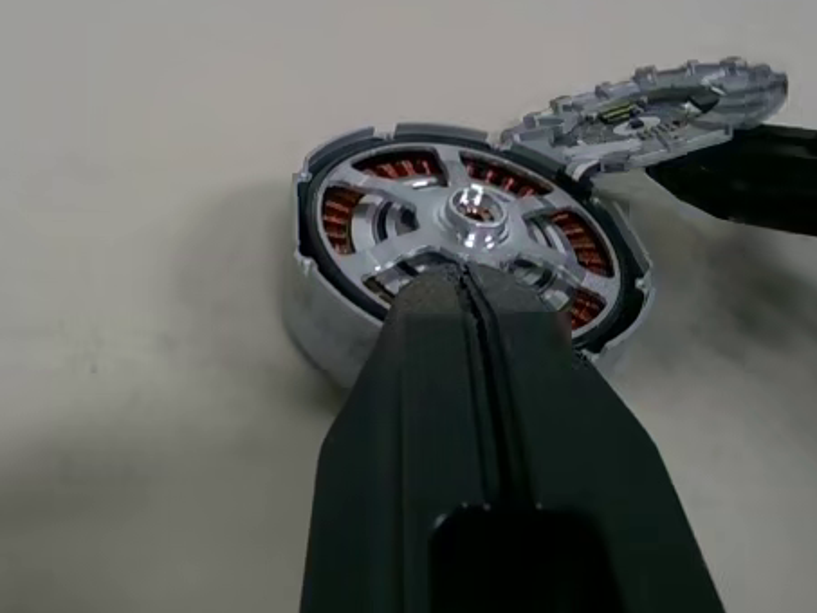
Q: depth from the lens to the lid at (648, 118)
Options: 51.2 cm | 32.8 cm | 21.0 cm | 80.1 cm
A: 21.0 cm
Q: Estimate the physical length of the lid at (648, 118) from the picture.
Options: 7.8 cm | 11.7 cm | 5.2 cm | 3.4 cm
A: 7.8 cm
